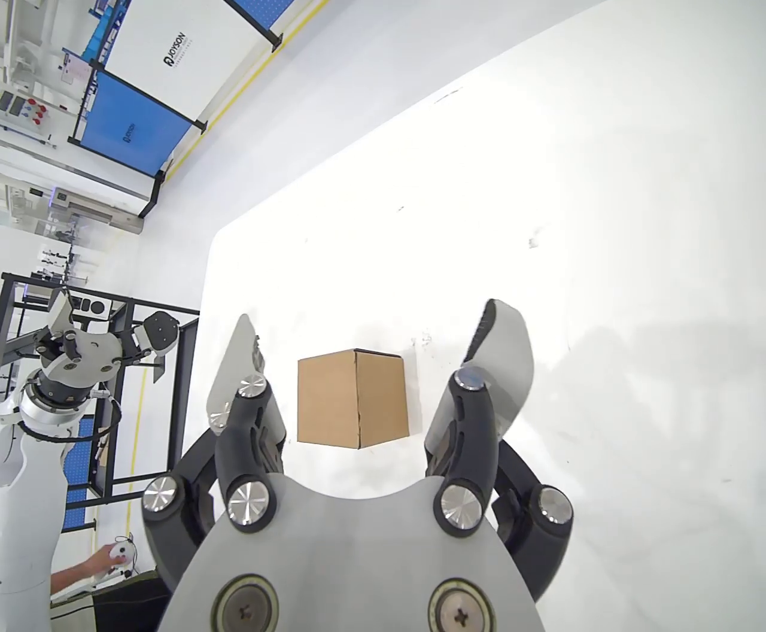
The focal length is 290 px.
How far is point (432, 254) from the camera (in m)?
0.320
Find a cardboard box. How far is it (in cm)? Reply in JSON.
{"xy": [352, 398], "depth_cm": 25.3}
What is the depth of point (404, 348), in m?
0.321
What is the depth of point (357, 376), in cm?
25.6
